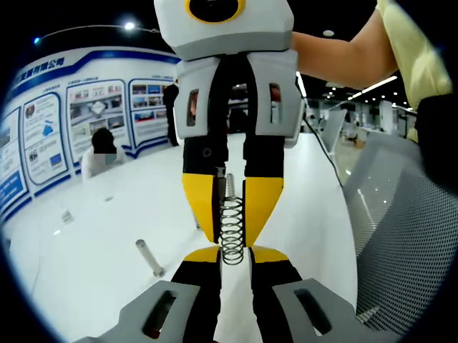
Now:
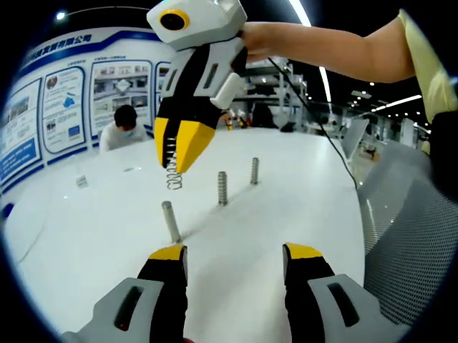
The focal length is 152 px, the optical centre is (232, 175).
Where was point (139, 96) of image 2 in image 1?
[115, 116]
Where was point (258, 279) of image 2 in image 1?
[243, 304]
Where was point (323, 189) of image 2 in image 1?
[305, 194]
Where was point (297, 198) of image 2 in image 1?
[278, 209]
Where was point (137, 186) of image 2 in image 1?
[118, 217]
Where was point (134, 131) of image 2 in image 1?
[113, 154]
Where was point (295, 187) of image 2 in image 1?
hidden
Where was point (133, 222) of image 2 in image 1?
[118, 257]
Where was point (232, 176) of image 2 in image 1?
hidden
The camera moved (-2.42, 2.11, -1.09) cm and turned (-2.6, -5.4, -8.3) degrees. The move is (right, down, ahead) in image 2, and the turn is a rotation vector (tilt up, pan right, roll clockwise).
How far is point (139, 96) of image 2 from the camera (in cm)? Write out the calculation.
Same point in image 1: (115, 116)
Lens distortion: too large to triangulate
Depth: about 164.1 cm
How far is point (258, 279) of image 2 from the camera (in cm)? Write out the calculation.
Same point in image 1: (243, 304)
Lens distortion: too large to triangulate
Depth: about 12.8 cm
